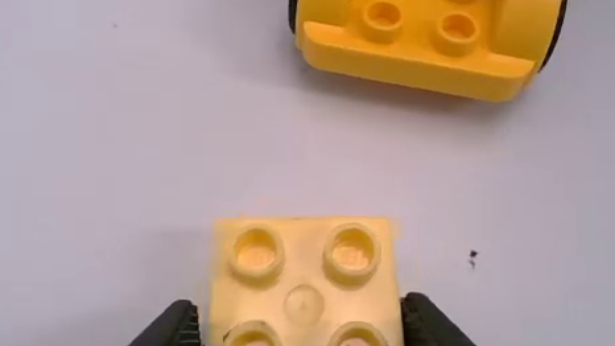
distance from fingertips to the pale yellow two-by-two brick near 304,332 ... 0.5 in
